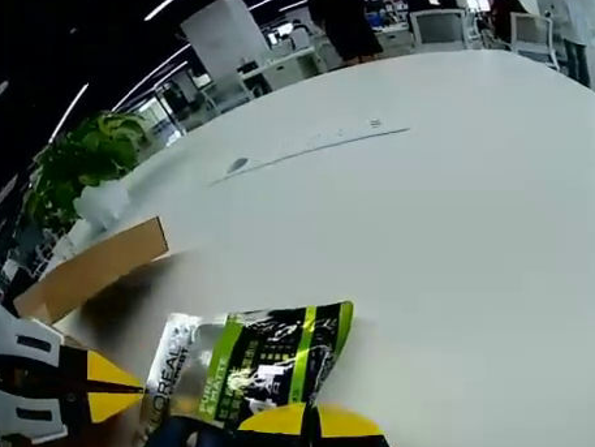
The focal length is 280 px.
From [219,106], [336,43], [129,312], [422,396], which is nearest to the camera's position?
[422,396]

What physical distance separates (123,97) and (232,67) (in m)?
2.581

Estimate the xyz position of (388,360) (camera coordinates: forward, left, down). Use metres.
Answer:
(0.120, -0.046, 0.067)

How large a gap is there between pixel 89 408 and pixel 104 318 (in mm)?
217

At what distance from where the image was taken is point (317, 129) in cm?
39.9

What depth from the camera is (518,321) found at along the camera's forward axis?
0.329 ft

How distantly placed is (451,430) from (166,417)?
17.5 cm

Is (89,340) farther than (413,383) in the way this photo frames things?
Yes

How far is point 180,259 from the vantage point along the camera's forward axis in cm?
28.6

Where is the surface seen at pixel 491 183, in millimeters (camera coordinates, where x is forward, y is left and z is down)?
(179, -152, -40)

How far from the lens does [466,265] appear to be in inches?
5.50

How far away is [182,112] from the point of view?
203.34 inches

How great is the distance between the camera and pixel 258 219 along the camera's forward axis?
0.890 ft

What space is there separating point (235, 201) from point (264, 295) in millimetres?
167

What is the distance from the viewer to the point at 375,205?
21.4cm

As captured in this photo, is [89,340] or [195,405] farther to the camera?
[89,340]

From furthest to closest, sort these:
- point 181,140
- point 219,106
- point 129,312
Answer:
point 219,106, point 181,140, point 129,312

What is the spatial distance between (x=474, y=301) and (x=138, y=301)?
1.040 feet

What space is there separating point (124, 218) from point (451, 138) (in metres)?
0.679

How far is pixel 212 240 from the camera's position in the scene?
283 mm

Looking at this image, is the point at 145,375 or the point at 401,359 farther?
the point at 145,375

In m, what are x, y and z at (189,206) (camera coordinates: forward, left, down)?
(0.392, 0.162, -0.030)

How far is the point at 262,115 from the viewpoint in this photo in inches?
25.39
